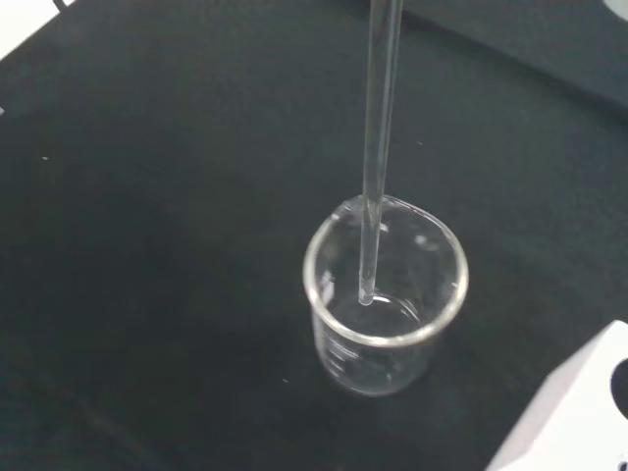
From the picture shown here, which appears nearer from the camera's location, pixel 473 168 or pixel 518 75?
pixel 473 168

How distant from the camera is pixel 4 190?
396 mm

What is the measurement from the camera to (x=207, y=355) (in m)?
0.339

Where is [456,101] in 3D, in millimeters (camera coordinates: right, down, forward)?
(100, -96, 429)

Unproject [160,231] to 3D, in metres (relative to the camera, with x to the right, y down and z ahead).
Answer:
(-0.099, -0.003, 0.380)

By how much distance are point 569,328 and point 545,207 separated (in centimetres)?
8.1

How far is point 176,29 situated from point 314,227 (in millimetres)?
208

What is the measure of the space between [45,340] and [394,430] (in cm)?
20.2

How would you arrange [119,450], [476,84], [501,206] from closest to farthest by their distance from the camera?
1. [119,450]
2. [501,206]
3. [476,84]

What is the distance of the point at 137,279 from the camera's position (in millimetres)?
363

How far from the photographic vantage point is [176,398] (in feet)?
1.076

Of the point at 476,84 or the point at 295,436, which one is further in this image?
the point at 476,84

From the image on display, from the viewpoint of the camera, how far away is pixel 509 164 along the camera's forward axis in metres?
0.402

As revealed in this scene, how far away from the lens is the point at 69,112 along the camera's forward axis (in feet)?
1.406

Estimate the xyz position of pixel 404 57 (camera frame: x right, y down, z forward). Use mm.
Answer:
(66, -134, 451)

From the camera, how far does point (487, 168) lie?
1.313 ft

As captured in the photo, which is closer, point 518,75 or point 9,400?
point 9,400

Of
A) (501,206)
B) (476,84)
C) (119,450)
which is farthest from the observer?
(476,84)

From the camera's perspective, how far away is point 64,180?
1.312ft

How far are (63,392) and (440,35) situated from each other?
0.358 m

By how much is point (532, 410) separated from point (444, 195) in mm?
145

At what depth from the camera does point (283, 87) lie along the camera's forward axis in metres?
0.437

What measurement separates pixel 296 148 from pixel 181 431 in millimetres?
196
